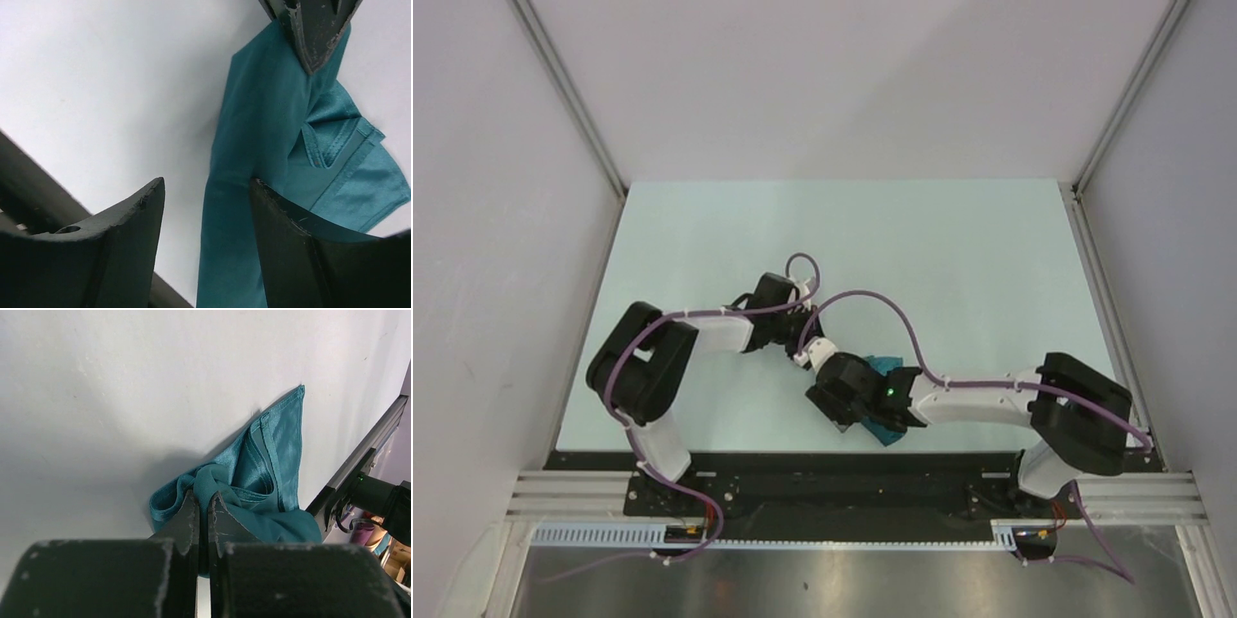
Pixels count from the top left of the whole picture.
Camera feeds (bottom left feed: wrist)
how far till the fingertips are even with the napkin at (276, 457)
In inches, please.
2.1
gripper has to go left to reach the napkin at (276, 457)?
no
